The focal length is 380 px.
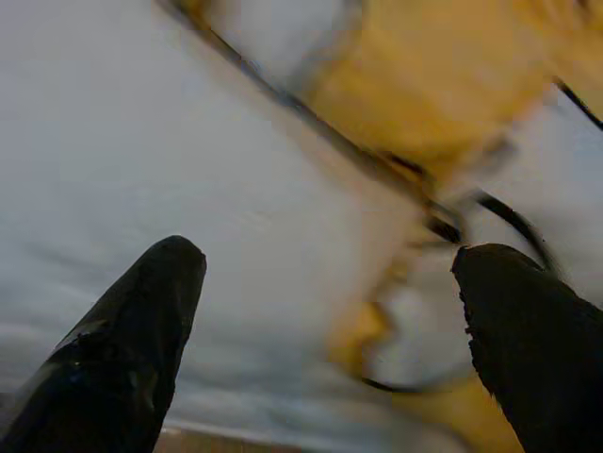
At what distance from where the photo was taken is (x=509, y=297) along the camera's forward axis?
79 millimetres

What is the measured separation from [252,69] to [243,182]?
0.292ft

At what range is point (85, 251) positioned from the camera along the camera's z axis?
24.2 cm

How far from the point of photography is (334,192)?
0.266 m

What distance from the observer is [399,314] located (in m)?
0.224

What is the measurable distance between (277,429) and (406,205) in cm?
19.8

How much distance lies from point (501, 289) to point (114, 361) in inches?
3.02

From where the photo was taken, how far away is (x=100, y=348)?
0.060m

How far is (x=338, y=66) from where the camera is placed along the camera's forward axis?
9.79 inches

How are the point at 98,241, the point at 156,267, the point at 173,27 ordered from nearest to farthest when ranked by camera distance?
the point at 156,267 < the point at 98,241 < the point at 173,27

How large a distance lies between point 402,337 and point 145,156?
0.681ft

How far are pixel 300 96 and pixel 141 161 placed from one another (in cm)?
11.8

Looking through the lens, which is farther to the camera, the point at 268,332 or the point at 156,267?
the point at 268,332

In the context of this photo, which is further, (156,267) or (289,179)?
(289,179)

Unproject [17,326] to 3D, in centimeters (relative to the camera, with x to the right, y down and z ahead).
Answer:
(-18.5, 6.6, 24.1)

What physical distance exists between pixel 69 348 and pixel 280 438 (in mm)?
283

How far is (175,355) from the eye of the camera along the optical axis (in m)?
0.075

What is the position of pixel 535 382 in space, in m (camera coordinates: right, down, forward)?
(0.042, 0.029, 0.068)

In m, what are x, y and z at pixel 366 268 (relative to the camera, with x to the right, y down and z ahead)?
(0.039, 0.030, 0.245)

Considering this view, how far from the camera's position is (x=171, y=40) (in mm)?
313

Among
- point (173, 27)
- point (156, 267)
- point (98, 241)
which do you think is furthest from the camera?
point (173, 27)

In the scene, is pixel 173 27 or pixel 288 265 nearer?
pixel 288 265

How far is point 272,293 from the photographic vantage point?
9.64 inches
